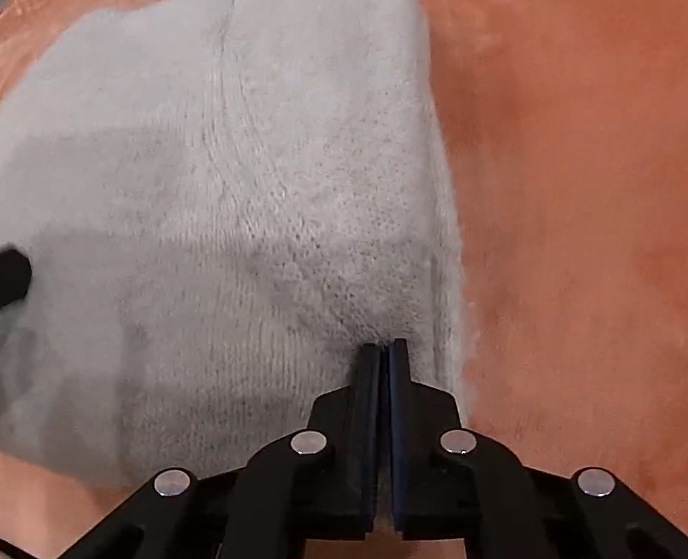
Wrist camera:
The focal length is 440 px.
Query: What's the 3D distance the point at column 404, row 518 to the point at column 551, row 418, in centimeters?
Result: 7.0 centimeters
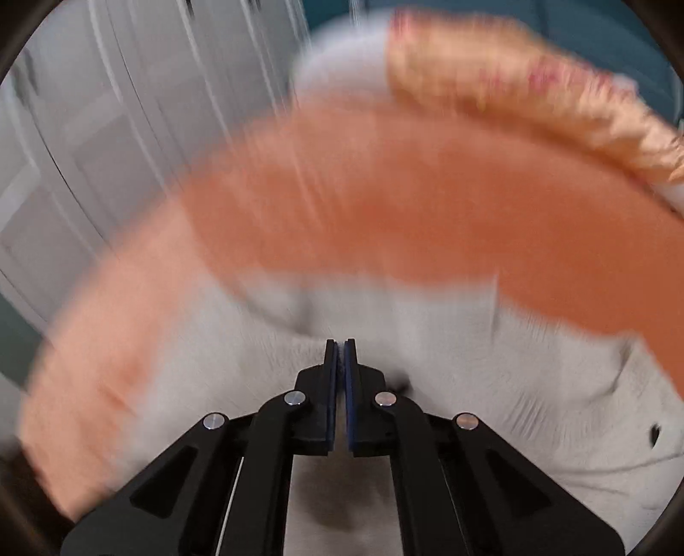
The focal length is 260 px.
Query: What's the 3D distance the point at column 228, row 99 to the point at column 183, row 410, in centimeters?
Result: 124.8 centimeters
